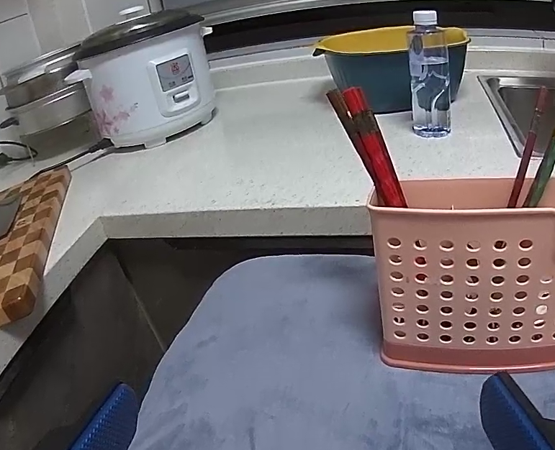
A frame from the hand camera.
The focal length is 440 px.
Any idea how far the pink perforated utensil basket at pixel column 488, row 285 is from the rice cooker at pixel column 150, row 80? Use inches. Around 24.6 in
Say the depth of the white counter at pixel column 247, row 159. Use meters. Around 0.636 m
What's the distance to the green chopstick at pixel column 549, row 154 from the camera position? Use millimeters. Around 282 mm
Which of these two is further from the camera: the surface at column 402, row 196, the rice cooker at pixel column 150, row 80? The rice cooker at pixel column 150, row 80
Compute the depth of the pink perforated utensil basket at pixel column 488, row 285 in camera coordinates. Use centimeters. Around 28.7 cm
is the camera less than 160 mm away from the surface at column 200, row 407 Nope
